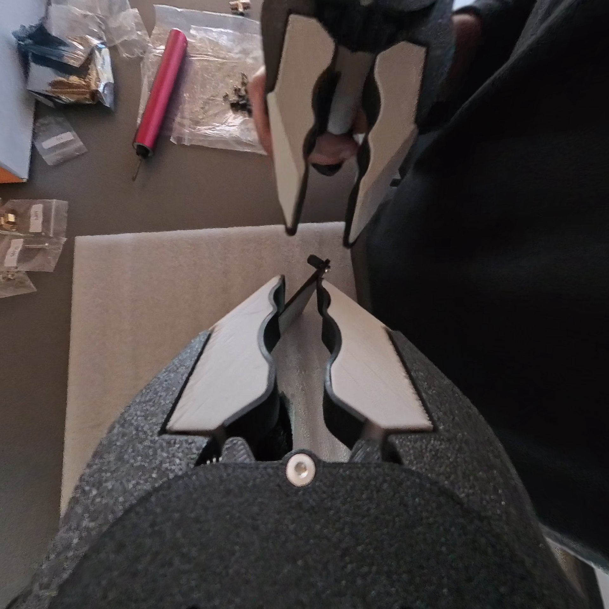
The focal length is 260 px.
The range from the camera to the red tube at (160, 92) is 285 millimetres.
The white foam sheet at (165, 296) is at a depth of 257 millimetres.
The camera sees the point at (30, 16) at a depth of 281 millimetres.
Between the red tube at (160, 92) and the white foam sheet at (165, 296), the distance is 232 millimetres.
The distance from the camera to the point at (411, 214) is 234 millimetres.
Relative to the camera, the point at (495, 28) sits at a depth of 199 millimetres.
